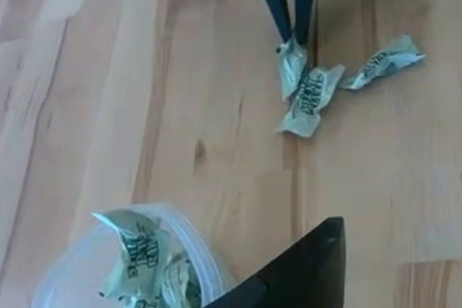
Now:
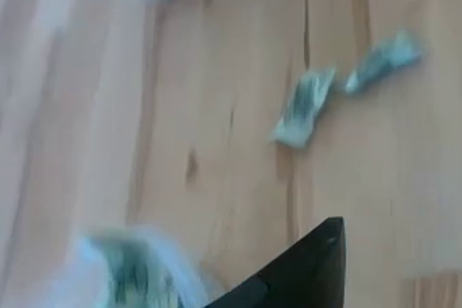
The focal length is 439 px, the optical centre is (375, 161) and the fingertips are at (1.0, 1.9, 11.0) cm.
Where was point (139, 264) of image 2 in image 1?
[150, 239]
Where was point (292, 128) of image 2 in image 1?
[300, 120]
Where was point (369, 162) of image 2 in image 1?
[371, 155]
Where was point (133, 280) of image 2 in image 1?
[143, 255]
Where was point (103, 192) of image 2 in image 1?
[110, 174]
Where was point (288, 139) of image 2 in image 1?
[296, 130]
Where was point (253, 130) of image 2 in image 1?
[261, 120]
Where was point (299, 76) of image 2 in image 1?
[307, 72]
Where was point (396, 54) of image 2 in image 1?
[401, 56]
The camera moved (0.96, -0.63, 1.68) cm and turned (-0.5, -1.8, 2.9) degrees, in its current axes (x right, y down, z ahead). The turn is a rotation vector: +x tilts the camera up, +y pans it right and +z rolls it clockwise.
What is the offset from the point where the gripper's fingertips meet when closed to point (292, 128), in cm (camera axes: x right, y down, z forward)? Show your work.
Same point in image 1: (300, 120)
Lens distortion: small
With the camera's turn undone = (300, 120) rotated by (0.5, 1.8, -2.9) degrees = (312, 120)
Shift in x = 312 - 292 = 20 px
Pixels from centre = 312 - 375 = -63 px
Depth = (focal length * move right - pixels from centre * move ahead) / shift = (439 * 0.96 - (-63) * 1.68) / 20 = (421.44 - (-105.84)) / 20 = 527.28 / 20 = 26.4 cm
Right of the camera = (x - centre x) * depth / focal length = (292 - 375) * 26.4 / 439 = -5.0 cm
Down from the camera = (y - centre y) * depth / focal length = (128 - 161) * 26.4 / 439 = -2.0 cm
From the fingertips = (right, down, depth) - fingertips = (-5.0, -2.0, 26.4) - (1.0, 1.9, 11.0) = (-6.0, -3.9, 15.4) cm
Is that point where the fingertips would close? no
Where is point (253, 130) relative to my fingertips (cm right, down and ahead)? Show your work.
Same point in image 1: (261, 120)
Lens distortion: small
With the camera's turn undone = (261, 120) rotated by (0.5, 1.8, -2.9) degrees = (274, 122)
Shift in x = 274 - 253 = 21 px
Pixels from centre = 274 - 375 = -101 px
Depth = (focal length * move right - pixels from centre * move ahead) / shift = (439 * 0.96 - (-101) * 1.68) / 21 = (421.44 - (-169.68)) / 21 = 591.12 / 21 = 28.1 cm
Right of the camera = (x - centre x) * depth / focal length = (253 - 375) * 28.1 / 439 = -7.8 cm
Down from the camera = (y - centre y) * depth / focal length = (130 - 161) * 28.1 / 439 = -2.0 cm
From the fingertips = (right, down, depth) - fingertips = (-7.8, -2.0, 28.1) - (1.0, 1.9, 11.0) = (-8.8, -3.9, 17.1) cm
Is that point where the fingertips would close? no
